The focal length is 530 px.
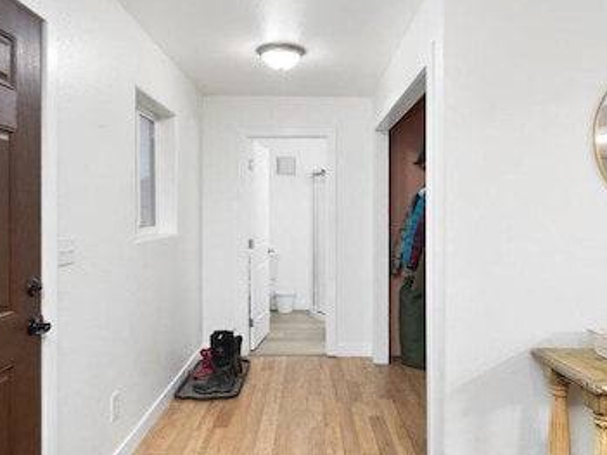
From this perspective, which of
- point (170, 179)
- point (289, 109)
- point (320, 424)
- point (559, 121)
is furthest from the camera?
point (289, 109)

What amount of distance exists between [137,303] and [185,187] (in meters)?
1.35

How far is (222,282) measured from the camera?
4.68 m

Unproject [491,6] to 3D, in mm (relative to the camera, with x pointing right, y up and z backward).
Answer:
(780, 917, -2151)

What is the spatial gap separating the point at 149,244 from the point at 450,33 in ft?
6.56

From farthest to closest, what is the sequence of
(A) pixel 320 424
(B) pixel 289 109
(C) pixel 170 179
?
(B) pixel 289 109, (C) pixel 170 179, (A) pixel 320 424

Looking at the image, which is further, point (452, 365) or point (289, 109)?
point (289, 109)

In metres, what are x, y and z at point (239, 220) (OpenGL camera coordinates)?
(-0.57, 0.06, -4.67)

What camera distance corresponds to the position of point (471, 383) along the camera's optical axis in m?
2.19

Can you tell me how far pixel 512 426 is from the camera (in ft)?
7.19

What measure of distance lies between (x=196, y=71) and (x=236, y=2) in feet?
4.51

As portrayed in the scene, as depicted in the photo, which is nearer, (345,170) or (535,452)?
(535,452)

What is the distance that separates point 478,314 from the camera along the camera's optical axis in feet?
7.16

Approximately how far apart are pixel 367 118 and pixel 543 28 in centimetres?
251

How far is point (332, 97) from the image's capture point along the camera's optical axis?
4.59m

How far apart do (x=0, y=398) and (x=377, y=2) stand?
7.38ft

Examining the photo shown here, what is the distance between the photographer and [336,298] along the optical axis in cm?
468

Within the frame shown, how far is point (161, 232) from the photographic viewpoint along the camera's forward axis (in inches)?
144

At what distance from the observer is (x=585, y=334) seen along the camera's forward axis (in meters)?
2.18

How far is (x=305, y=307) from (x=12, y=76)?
18.1ft

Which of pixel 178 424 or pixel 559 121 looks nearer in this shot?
pixel 559 121

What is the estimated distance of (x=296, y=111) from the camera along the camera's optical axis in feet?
15.1

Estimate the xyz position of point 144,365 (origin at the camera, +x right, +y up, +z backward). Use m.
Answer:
(-0.90, -0.78, -3.00)
